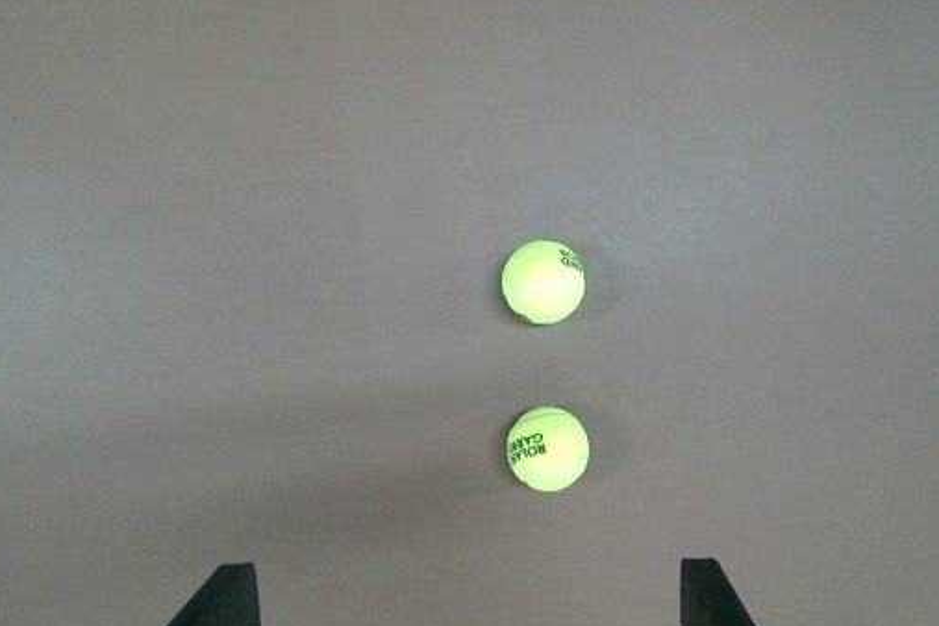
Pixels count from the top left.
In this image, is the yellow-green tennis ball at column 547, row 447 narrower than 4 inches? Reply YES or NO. YES
